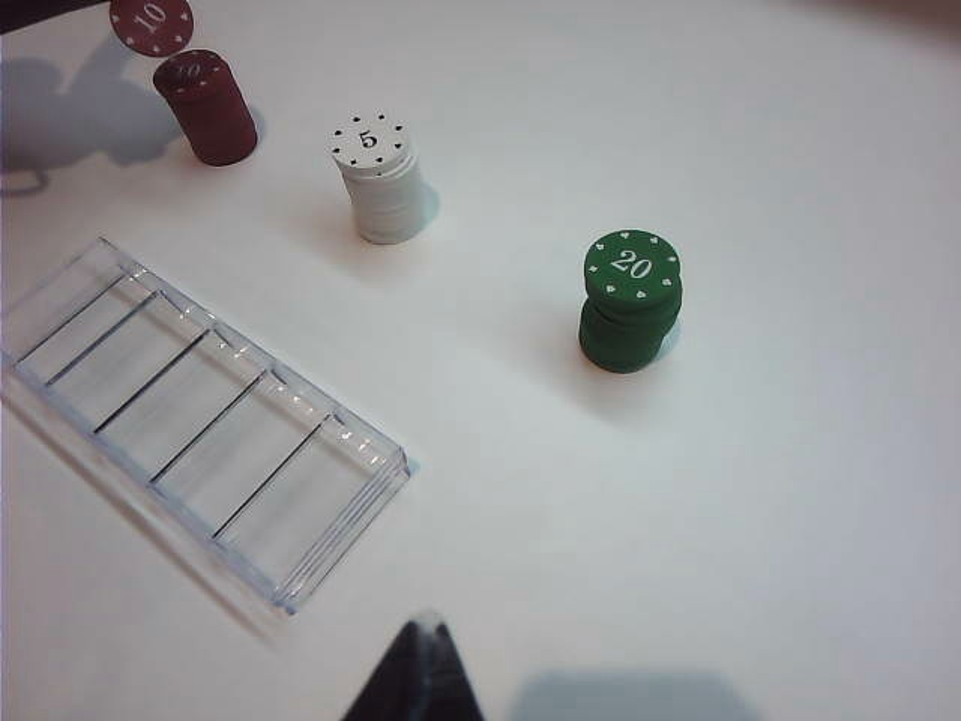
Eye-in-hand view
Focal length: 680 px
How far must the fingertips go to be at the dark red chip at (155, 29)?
36.9 cm
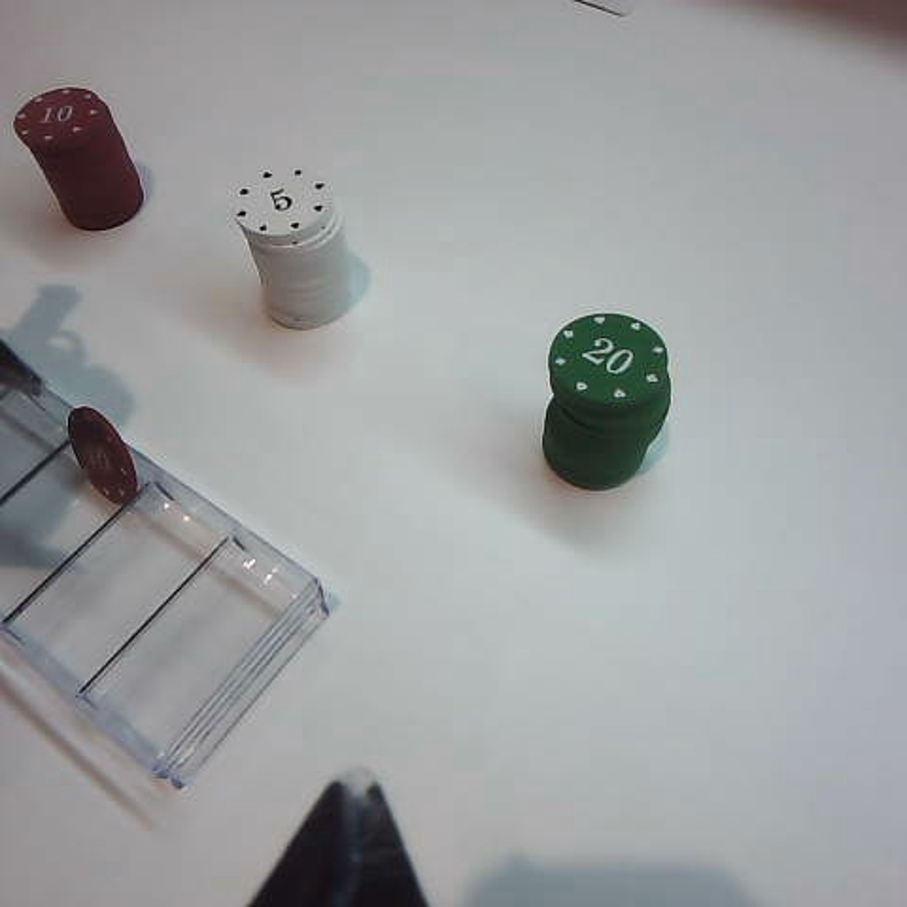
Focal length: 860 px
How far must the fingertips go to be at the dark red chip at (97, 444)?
24.8 cm
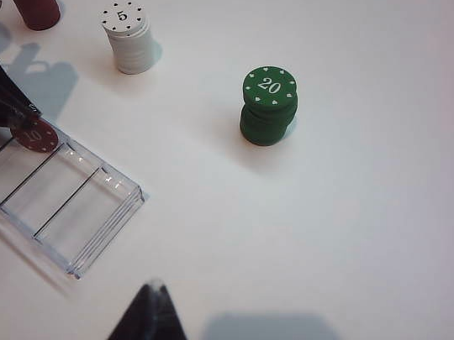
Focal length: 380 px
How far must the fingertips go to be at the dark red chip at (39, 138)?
24.7 cm
